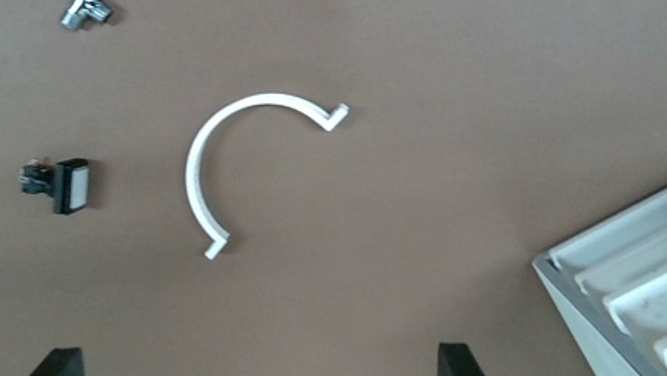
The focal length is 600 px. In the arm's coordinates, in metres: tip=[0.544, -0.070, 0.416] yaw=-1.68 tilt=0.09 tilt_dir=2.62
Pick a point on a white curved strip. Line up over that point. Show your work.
White curved strip: at (325, 120)
Where the gripper would land: (306, 123)
Offset right in the picture ≈ 0.018 m
Offset up in the picture ≈ 0.005 m
Picture right, in the arm's axes = (cos(yaw), sin(yaw)) = (cos(-1.68), sin(-1.68)) = (-0.109, -0.994)
Picture up, in the arm's axes = (-sin(yaw), cos(yaw)) = (0.994, -0.109)
Move = offset right × picture right + offset up × picture up = 0.018 × (-0.109, -0.994) + 0.005 × (0.994, -0.109) = (0.003, -0.018) m
New position = tip + move = (0.544, -0.070) + (0.003, -0.018) = (0.547, -0.088) m
Length of the move = √(0.003² + (-0.018)²) = 0.018 m
Already lined up (within 0.02 m)? 0.018 < 0.02, so yes
